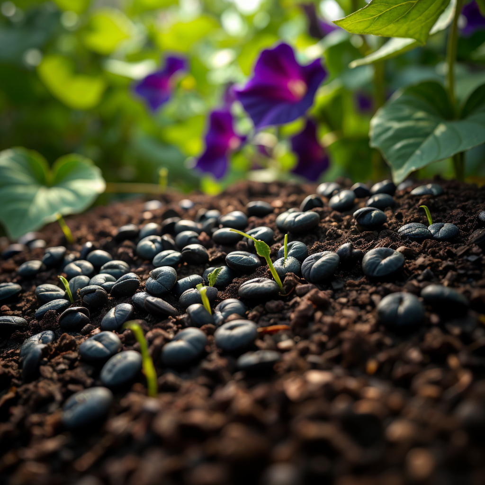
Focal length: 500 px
The purple morning glory flower seen at (x=280, y=87) width (cm)? Leave out the unit.
4.8
How far into the scene is the purple morning glory flower seen at (x=280, y=87), counting from the camera (cm)? Leave out the unit.
27.6
